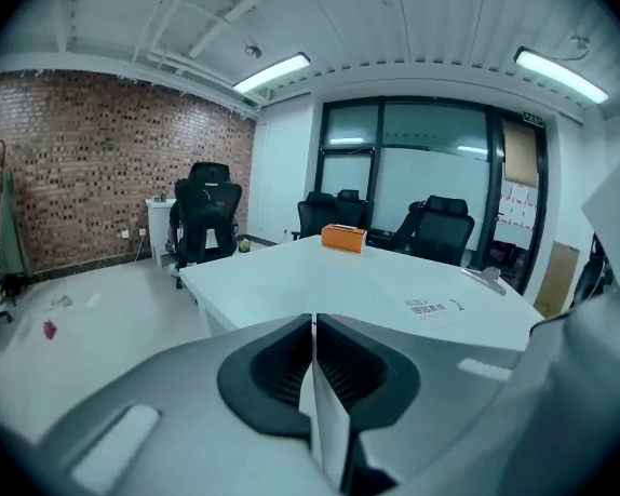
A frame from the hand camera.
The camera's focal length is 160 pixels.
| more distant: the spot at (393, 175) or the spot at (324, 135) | The spot at (324, 135). |
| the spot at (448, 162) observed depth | 5 feet. |
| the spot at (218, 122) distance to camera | 7 feet. |
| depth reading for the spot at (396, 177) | 6 feet. |
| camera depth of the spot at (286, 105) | 7 feet. |
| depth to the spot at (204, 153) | 7 feet. |
